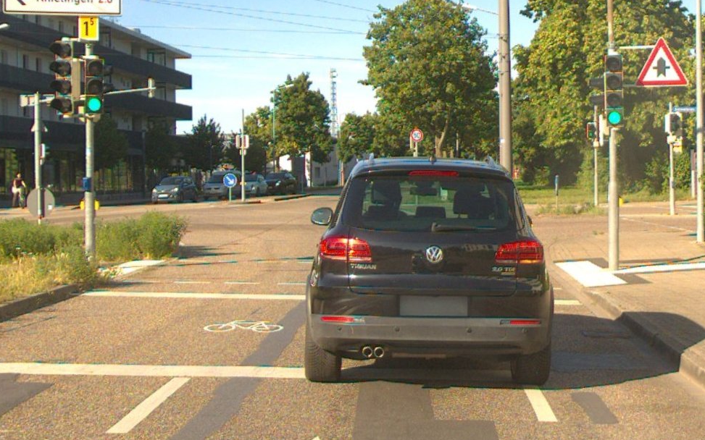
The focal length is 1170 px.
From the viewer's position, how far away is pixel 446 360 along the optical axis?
8.25m

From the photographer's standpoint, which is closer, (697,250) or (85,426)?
(85,426)

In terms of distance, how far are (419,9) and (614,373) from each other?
5781 centimetres

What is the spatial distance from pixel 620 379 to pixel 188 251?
14696mm

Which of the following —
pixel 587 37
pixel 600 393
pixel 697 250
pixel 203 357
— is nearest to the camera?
pixel 600 393

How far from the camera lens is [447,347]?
8196 millimetres

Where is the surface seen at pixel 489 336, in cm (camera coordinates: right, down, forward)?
(93, 76, 794)

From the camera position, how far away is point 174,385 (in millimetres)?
8725

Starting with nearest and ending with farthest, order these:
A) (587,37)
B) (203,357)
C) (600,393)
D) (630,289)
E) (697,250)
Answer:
(600,393), (203,357), (630,289), (697,250), (587,37)

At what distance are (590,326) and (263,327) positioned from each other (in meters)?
3.43

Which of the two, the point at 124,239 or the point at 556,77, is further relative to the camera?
the point at 556,77

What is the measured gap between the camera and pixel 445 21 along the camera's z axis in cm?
6537

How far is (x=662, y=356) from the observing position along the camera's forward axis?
405 inches

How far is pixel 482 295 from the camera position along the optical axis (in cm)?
793

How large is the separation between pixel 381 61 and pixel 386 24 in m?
2.95

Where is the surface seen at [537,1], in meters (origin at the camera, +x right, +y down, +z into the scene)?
(8.13, -9.20, 50.78)

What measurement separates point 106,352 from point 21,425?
2.80 metres

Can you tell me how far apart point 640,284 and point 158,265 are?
8.19 m

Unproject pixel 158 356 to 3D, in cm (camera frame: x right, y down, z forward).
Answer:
(-161, 108, 1003)

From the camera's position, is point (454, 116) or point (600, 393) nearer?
point (600, 393)

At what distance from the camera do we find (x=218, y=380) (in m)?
8.98

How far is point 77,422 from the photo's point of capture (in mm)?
7518

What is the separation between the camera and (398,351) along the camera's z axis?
807 cm
